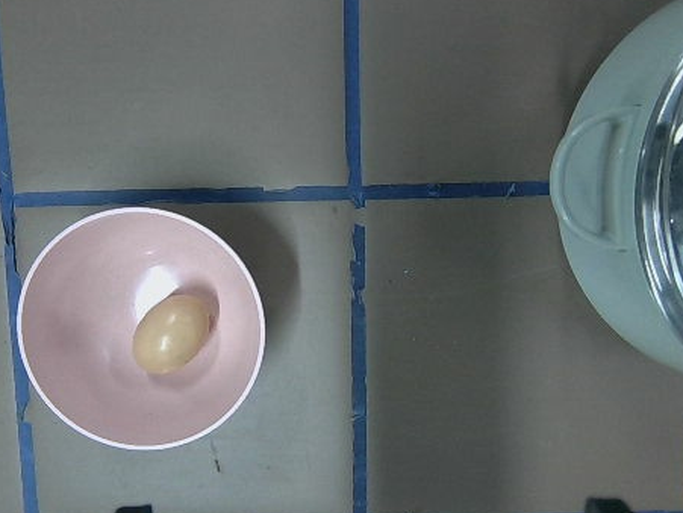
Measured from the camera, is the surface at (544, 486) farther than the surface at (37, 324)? Yes
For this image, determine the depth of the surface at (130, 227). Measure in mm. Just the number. 434
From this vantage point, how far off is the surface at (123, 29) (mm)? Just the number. 462
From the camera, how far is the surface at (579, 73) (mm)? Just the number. 472
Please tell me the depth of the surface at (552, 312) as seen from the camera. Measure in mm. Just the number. 492
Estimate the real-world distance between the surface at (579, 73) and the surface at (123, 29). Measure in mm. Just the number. 303
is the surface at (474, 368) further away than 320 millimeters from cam Yes
